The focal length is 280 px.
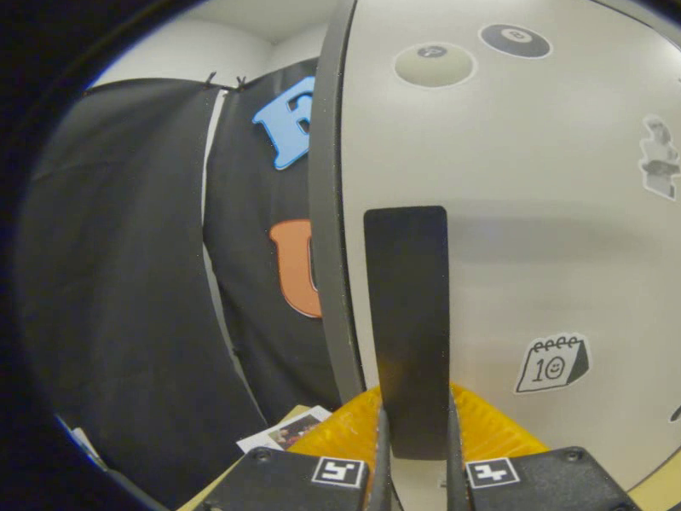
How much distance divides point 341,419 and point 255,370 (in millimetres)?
1073

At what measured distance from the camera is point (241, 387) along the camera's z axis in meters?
1.04

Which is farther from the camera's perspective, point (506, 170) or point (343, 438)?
point (506, 170)

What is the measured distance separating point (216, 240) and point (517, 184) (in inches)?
43.08

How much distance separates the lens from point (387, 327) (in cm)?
11.1

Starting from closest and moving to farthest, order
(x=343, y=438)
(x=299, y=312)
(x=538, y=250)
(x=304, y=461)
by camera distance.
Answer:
(x=304, y=461)
(x=343, y=438)
(x=538, y=250)
(x=299, y=312)

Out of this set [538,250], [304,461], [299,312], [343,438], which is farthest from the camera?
[299,312]

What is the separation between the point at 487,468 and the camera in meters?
0.05

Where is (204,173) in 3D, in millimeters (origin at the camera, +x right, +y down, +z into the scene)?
(-610, -411, 1066)

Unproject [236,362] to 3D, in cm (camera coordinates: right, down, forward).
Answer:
(-47.8, 49.3, 107.1)

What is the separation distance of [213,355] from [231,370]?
0.380ft

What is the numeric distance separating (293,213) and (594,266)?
2.739 ft

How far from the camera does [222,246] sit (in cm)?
102.6

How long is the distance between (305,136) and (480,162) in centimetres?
84.0

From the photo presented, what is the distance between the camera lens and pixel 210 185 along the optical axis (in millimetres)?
1050

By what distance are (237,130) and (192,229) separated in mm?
480

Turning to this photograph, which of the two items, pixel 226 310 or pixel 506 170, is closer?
pixel 506 170

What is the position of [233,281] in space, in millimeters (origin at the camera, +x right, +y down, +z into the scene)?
(-418, 101, 1016)

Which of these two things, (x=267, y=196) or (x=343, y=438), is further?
(x=267, y=196)

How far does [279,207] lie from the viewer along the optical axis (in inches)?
35.45

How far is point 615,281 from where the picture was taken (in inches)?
3.90

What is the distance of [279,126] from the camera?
2.932 feet

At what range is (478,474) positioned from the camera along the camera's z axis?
1.86 inches
